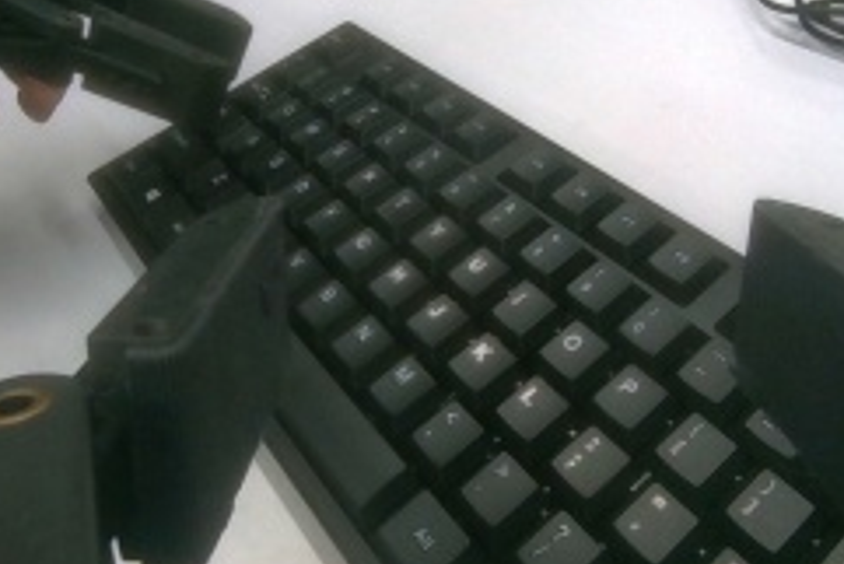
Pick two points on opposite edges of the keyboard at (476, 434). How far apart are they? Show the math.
Actual span ≈ 12.7 cm
Edge pixels: (338, 543), (721, 242)
Apparent span = √((721 - 338)² + (543 - 242)²) = 487 px
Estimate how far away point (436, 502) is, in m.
0.17
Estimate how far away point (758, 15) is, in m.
0.32
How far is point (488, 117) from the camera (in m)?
0.26
